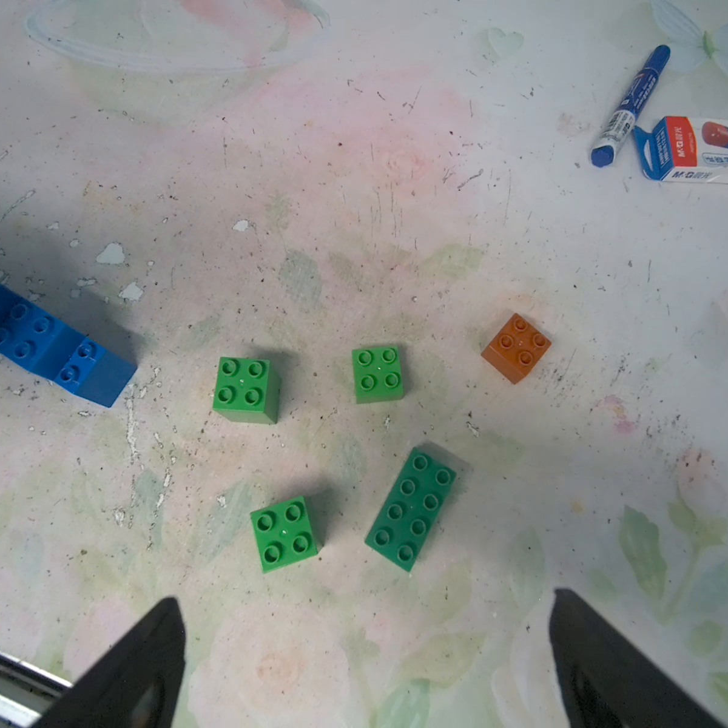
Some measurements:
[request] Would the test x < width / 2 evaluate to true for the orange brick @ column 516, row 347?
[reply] no
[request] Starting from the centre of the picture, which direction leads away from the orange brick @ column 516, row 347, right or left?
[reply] left
